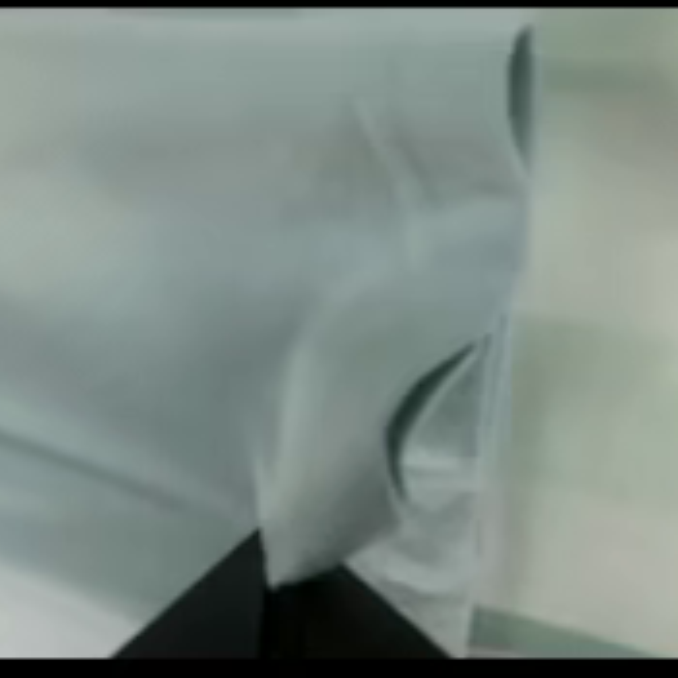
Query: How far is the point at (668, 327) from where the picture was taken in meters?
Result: 0.171 m
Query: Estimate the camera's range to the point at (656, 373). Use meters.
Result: 0.177 m
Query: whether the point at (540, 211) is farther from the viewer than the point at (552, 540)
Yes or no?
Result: no
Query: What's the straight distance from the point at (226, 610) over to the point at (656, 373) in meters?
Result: 0.094 m
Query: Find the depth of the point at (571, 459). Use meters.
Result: 0.195 m
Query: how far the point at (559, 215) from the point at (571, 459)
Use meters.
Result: 0.057 m
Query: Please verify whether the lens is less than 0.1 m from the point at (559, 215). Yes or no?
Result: no
